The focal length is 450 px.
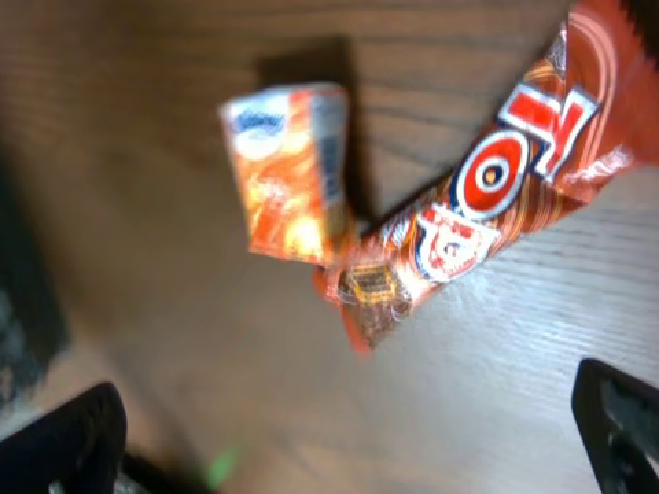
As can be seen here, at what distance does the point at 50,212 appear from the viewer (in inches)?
15.47

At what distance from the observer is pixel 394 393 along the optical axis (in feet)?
0.837

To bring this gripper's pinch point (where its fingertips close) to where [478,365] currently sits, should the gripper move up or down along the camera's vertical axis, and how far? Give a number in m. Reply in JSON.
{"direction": "down", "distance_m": 0.023}

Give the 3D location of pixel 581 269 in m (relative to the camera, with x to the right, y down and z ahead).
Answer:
(0.098, 0.009, 0.171)

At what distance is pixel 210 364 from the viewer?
1.159ft

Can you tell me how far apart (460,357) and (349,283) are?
68mm

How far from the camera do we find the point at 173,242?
1.018 feet

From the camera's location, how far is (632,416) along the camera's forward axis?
2.92 inches

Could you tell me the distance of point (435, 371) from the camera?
23.2 centimetres

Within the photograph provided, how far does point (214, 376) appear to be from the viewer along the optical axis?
0.358m

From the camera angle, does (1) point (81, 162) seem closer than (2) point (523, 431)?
No

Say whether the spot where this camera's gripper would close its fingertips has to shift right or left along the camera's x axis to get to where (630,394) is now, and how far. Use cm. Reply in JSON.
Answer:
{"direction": "right", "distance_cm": 5.1}

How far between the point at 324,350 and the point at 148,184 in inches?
6.26

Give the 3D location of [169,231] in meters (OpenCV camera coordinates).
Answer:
(-0.110, -0.011, 0.308)

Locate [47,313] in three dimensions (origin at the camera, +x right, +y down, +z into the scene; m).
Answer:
(-0.290, 0.069, 0.459)

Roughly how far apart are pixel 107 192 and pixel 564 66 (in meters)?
0.306

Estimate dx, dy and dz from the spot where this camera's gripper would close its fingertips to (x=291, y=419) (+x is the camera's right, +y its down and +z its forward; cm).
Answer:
(-2.8, 9.1, 23.0)

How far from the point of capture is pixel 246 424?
364mm

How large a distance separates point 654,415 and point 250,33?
0.673ft

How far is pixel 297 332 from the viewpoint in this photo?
0.279 m

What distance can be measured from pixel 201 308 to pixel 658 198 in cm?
27.9

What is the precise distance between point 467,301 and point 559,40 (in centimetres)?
11.3

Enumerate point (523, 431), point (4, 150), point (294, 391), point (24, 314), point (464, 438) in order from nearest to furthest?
point (523, 431) < point (464, 438) < point (294, 391) < point (4, 150) < point (24, 314)

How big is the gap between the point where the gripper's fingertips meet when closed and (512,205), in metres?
0.097

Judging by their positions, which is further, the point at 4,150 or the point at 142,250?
the point at 4,150

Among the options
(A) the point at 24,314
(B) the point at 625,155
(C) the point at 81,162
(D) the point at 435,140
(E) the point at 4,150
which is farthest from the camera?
(A) the point at 24,314
